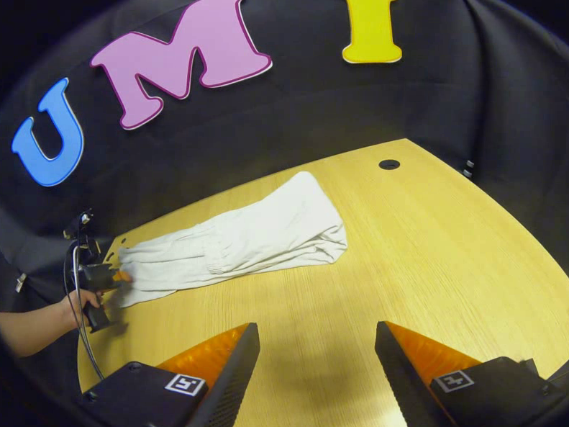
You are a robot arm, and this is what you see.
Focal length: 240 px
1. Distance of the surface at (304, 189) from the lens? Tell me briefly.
It's roughly 50.3cm from the lens.
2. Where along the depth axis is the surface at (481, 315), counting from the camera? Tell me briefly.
I'd estimate 20.4cm.
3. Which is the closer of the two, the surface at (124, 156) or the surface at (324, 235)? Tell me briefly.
Should be the surface at (324, 235).
